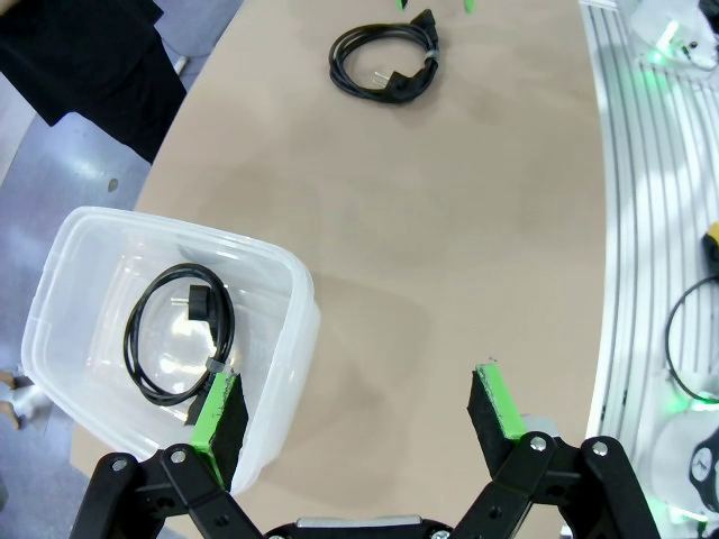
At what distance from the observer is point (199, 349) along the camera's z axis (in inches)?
16.65

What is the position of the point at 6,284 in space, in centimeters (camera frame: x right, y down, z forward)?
(-216.8, 5.2, 182.6)

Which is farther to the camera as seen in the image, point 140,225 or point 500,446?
point 140,225

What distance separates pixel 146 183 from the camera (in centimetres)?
52.7

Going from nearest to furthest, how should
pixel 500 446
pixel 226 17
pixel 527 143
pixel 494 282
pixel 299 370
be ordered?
pixel 500 446 → pixel 299 370 → pixel 494 282 → pixel 527 143 → pixel 226 17

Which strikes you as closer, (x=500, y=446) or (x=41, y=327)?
(x=500, y=446)

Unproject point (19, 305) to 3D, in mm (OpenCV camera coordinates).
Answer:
(-1927, 169, 1736)

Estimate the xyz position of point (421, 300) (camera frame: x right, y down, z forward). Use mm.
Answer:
(62, 24, 397)

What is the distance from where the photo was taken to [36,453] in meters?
1.448

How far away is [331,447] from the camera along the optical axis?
37.1 cm

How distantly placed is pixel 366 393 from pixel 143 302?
0.898 feet

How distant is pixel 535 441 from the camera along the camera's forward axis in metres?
0.094

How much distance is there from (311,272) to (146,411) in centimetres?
24.9

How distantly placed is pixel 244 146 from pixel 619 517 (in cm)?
53.5

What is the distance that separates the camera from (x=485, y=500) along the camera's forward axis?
3.03 inches

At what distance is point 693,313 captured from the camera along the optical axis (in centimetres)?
45.2

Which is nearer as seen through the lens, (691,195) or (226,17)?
(691,195)

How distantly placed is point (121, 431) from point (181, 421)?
8.8 centimetres

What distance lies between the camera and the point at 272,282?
39.5 centimetres

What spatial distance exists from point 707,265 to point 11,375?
272.2 cm

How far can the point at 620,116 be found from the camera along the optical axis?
56.5 centimetres

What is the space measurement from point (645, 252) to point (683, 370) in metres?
0.183

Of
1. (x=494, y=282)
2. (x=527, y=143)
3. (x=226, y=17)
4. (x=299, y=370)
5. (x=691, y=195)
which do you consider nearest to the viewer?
(x=299, y=370)
